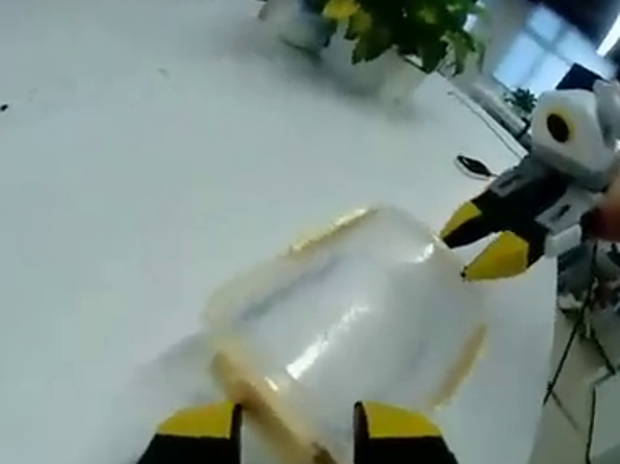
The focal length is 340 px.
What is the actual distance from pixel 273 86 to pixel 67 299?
0.416 meters

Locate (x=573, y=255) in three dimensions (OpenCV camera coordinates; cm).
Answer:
(265.6, 20.6, 268.7)

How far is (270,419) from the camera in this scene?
114 millimetres

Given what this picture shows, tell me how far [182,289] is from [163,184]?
0.324ft

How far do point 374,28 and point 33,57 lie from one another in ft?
1.689

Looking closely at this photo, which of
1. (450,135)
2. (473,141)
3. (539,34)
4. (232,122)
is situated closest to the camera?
(232,122)

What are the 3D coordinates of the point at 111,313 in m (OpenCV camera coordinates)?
(-0.117, 0.047, 0.173)

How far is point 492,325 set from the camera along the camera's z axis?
0.331 metres

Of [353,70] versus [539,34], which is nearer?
[353,70]

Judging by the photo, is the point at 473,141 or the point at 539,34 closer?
the point at 473,141

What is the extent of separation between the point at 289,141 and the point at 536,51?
5706 millimetres

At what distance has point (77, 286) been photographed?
0.172m

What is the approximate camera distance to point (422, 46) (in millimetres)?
531

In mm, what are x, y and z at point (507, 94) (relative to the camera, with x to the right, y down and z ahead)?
(2555, -1791, 3649)

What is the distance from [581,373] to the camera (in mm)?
2117

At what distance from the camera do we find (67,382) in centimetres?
13.4

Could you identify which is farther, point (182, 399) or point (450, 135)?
point (450, 135)

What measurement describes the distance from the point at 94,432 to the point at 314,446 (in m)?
0.114

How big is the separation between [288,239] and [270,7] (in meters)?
0.685

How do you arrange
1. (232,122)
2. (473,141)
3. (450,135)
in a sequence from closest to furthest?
(232,122)
(450,135)
(473,141)

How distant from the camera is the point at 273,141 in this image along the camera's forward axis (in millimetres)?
368

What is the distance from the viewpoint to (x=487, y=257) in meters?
0.207

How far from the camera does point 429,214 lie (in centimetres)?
42.1
